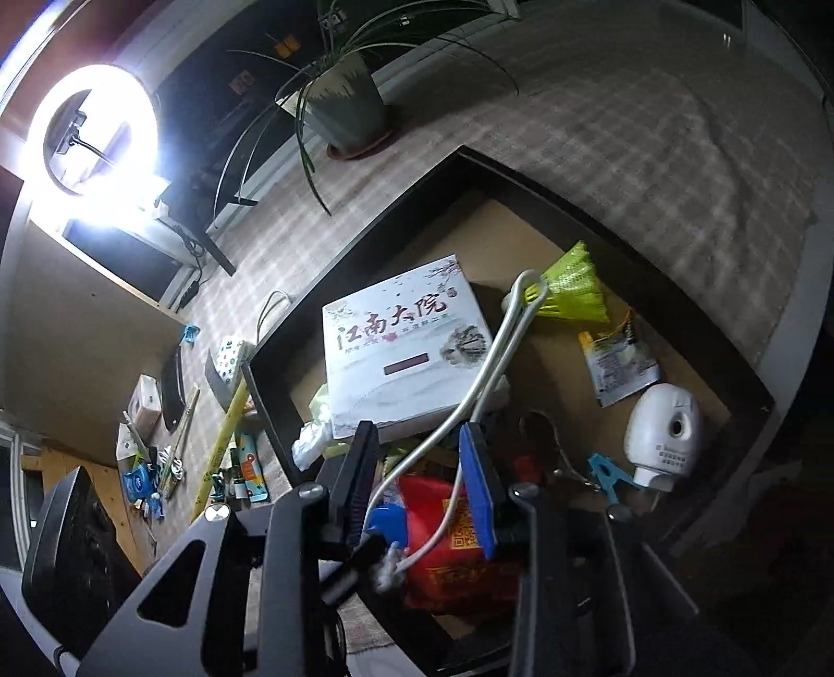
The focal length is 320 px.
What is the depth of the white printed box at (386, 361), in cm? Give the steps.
Actual size ~ 12.3 cm
Endpoints: (327, 385), (486, 323)
Size in the image = sqrt((486 - 327)**2 + (385 - 323)**2) = 171 px
Depth = focal length * actual size / size in the image = 320 * 12.3 / 171 = 23.0 cm
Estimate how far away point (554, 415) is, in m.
0.223
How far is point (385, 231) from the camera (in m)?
0.301
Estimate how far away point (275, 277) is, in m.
0.402
